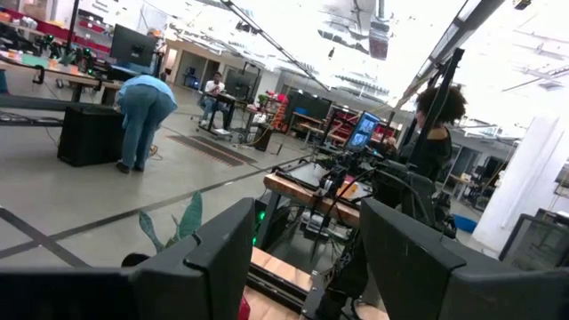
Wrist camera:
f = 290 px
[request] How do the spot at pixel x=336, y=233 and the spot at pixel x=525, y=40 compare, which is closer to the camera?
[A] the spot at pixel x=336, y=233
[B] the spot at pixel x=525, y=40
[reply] A
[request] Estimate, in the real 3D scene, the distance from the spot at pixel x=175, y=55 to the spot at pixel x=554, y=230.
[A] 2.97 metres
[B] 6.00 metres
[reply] B
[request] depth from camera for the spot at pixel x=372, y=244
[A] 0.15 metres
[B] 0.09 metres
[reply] B
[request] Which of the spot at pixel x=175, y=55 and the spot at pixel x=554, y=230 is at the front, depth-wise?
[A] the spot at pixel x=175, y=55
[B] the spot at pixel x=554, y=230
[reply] B
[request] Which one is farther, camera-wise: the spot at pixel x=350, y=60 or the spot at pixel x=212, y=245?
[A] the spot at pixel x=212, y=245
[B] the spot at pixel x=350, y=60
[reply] B
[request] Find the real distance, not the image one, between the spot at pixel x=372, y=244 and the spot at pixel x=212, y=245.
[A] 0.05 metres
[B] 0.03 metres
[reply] A
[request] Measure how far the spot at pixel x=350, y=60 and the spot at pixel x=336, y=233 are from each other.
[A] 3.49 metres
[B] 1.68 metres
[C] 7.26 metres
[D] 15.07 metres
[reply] A
